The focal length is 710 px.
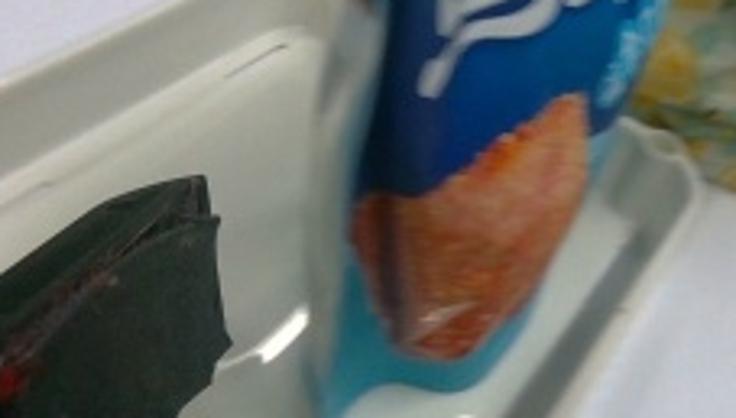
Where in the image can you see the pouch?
(500, 40)

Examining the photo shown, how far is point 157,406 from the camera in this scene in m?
0.08

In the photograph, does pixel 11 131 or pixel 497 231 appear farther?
pixel 11 131

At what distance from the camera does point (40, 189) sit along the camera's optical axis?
0.860 ft

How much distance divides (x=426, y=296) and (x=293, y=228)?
9.6 centimetres

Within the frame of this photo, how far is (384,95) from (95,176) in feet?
0.55

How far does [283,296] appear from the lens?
0.24 m

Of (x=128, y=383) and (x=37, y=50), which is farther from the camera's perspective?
(x=37, y=50)

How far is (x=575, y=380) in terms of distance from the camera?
220 mm

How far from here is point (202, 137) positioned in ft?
0.94

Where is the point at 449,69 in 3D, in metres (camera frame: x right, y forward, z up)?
(0.016, 0.133, 0.027)

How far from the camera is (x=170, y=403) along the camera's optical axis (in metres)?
0.08

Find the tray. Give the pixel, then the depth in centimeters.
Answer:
(47, 137), 26.5 centimeters

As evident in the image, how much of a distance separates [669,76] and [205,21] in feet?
0.61

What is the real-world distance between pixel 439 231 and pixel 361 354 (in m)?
0.06

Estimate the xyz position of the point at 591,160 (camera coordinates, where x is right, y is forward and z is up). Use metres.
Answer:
(0.061, 0.185, 0.013)

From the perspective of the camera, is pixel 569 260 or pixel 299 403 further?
pixel 569 260

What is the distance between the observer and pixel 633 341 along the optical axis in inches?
9.34

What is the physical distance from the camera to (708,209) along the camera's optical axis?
28.3 centimetres
